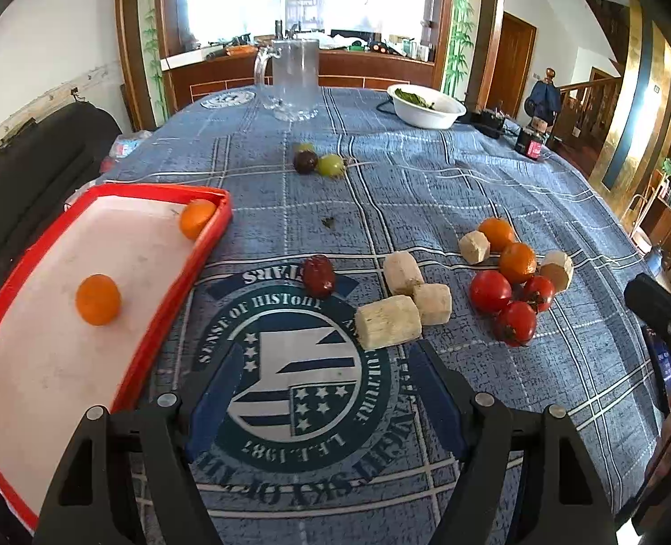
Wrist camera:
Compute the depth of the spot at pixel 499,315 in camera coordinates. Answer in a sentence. Looking through the camera, the spot at pixel 499,315 is about 0.167 metres away.
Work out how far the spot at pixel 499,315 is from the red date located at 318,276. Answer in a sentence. The red date located at 318,276 lies at a distance from the spot at pixel 499,315 of about 0.129 metres.
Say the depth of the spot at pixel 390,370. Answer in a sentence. The camera sees the spot at pixel 390,370 at a depth of 0.156 metres.
